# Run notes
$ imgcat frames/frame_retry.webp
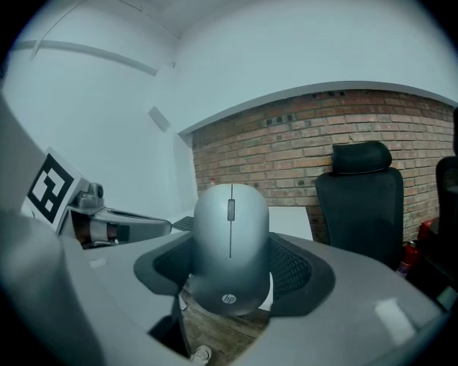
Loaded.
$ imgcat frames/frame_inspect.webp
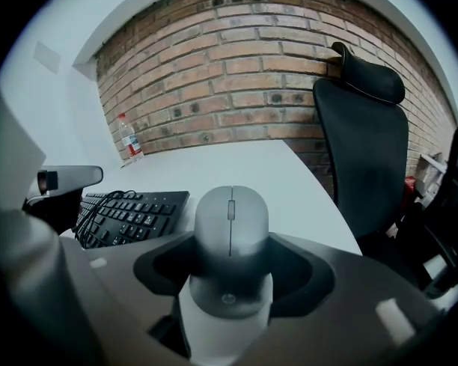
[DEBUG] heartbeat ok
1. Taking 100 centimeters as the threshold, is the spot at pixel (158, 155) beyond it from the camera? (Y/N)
N
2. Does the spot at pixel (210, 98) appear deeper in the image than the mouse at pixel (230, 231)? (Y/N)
Y
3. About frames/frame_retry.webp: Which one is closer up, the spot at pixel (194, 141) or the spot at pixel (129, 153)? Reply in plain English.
The spot at pixel (129, 153) is nearer the lens.
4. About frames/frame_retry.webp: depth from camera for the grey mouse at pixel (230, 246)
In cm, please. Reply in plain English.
Somewhere near 7.2 centimeters.
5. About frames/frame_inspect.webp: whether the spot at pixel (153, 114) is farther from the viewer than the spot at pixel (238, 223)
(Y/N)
Y
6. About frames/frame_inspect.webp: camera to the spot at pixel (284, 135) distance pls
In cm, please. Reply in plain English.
Depth: 36.8 centimeters.
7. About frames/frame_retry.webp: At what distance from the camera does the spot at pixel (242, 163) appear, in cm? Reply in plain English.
Roughly 79.1 centimeters from the viewpoint.
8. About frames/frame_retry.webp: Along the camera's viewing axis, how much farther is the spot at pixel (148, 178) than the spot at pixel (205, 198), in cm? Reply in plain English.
My estimate is 69.9 centimeters.
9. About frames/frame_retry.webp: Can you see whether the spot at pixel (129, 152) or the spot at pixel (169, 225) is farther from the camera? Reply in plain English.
The spot at pixel (129, 152) is farther.
